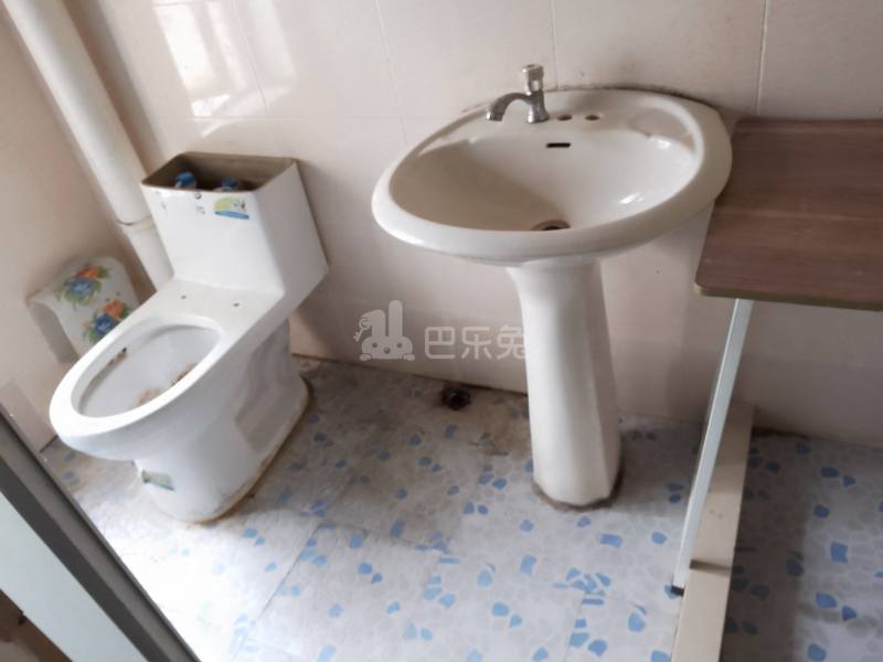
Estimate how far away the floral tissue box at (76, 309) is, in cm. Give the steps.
Edges: (44, 335), (124, 266)
True size ≈ 30.2 cm
Apparent size = sqrt((124 - 44)^2 + (335 - 266)^2) = 106 px
Focal length ≈ 690 px
Distance = focal length * true size / apparent size = 690 * 30.2 / 106 = 196.6 cm
